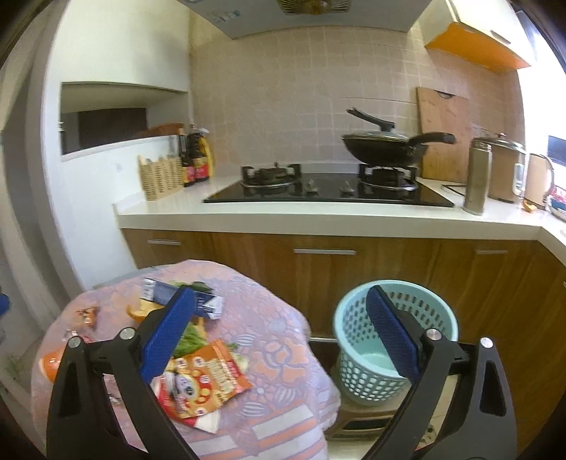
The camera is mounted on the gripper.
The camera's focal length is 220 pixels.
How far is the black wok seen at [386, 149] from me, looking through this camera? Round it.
55 centimeters
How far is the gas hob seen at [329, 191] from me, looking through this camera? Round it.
59 centimeters
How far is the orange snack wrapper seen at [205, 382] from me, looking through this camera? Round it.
20 centimeters
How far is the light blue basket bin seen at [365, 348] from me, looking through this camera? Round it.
53 centimeters
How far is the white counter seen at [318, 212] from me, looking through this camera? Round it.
47 centimeters
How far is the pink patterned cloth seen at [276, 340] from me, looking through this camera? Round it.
30 centimeters
